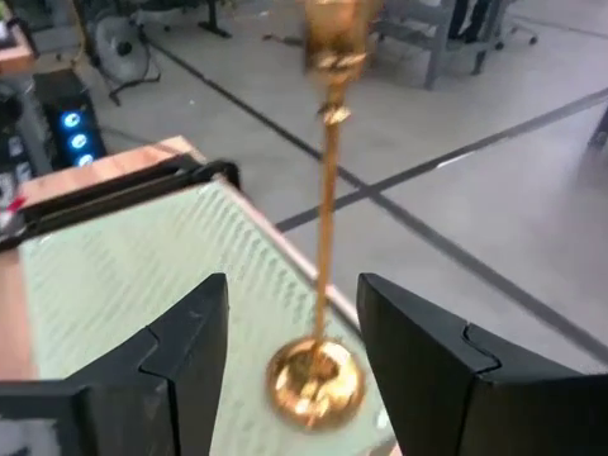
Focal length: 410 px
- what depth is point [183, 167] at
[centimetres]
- 70.1 cm.
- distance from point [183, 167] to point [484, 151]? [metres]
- 2.288 m.
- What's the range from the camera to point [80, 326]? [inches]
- 18.3 in.
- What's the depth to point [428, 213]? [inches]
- 81.6 in.
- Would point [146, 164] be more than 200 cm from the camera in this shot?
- Nope.
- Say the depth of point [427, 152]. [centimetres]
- 252.9 cm.
